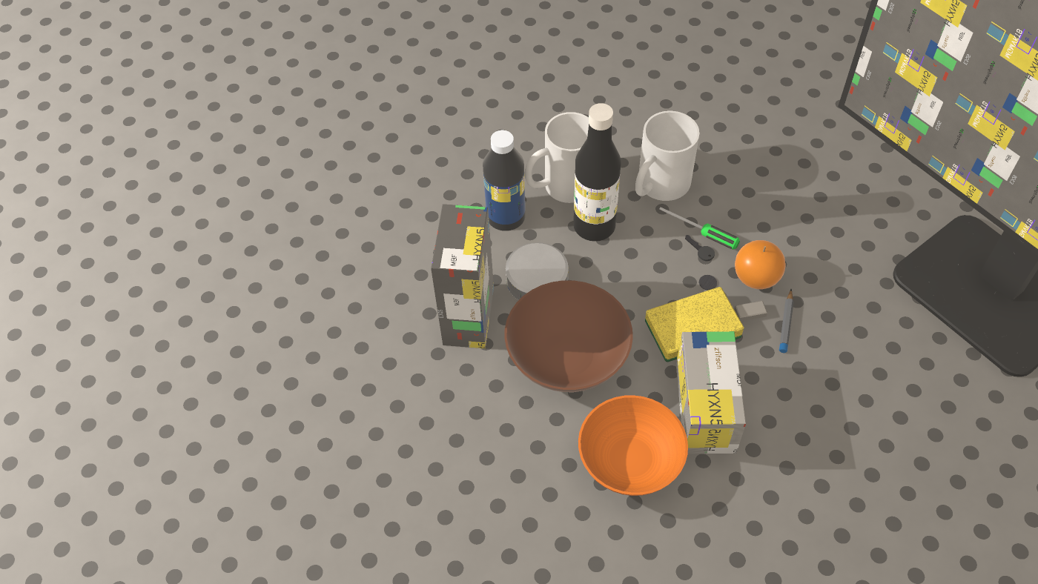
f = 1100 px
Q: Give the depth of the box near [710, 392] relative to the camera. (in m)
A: 1.32m
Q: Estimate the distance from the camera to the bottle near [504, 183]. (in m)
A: 1.47m
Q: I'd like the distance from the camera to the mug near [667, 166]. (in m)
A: 1.52m
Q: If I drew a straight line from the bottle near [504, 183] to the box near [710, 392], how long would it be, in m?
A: 0.40m
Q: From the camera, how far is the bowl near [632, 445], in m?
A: 1.37m
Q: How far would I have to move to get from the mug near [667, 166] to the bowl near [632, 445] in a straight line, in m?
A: 0.40m
